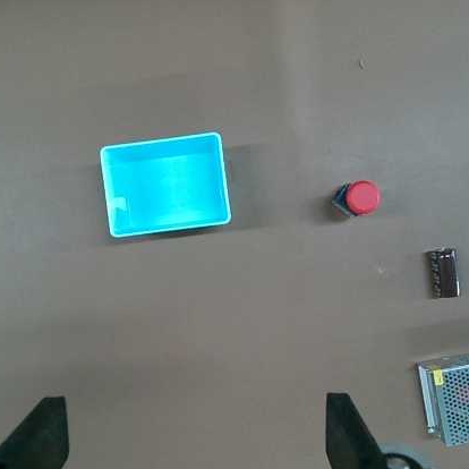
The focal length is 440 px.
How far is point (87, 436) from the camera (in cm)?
59.6
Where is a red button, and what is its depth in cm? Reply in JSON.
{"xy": [363, 194], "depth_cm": 50.7}
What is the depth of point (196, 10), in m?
0.58
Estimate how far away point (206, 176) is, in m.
0.59
